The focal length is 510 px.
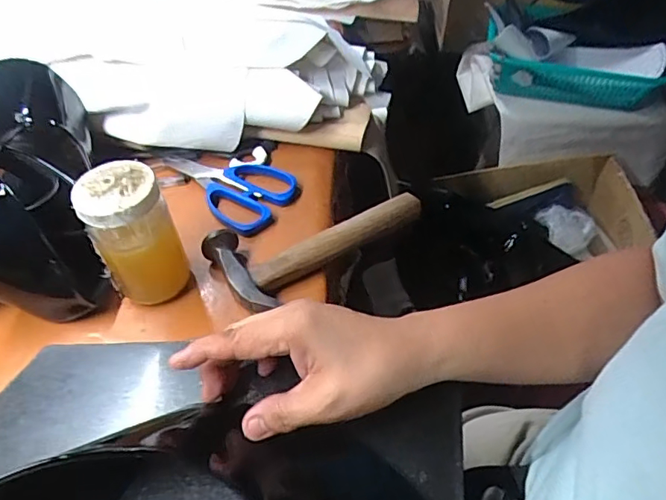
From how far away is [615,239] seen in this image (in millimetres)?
898

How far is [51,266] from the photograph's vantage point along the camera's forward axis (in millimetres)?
382

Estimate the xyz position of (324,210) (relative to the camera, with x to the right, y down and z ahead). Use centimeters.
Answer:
(-0.9, -3.8, 49.8)

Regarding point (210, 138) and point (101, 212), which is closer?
point (101, 212)

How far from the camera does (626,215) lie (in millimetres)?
861

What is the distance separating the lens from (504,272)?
0.92m

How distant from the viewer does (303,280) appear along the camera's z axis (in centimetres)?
43.1

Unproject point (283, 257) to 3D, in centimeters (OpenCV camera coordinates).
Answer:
(-4.2, 0.6, 42.3)

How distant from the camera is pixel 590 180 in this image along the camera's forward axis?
2.996ft

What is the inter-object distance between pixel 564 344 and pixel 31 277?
1.266 feet

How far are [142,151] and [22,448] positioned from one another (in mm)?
316

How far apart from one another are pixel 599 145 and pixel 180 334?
0.79m

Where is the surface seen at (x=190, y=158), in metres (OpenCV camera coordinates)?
(-0.152, -0.098, 0.536)

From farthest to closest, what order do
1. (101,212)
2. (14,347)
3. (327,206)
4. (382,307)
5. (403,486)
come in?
(382,307)
(327,206)
(14,347)
(101,212)
(403,486)

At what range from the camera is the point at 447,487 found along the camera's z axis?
30.7 centimetres

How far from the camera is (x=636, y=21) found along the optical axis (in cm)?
85.3

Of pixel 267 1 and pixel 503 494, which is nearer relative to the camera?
pixel 503 494

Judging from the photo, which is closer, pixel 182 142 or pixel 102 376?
pixel 102 376

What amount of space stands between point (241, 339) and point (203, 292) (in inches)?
5.60

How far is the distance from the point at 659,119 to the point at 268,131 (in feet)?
2.33

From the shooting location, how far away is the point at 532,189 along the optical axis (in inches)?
35.36

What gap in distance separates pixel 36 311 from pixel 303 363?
0.779 feet

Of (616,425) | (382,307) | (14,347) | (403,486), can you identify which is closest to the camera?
(616,425)
